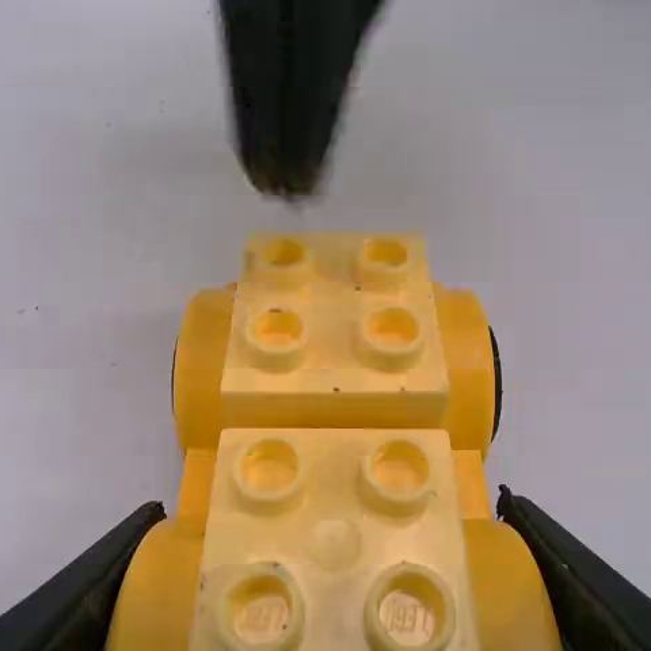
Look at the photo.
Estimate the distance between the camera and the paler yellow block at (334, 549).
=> roughly 6.1 centimetres
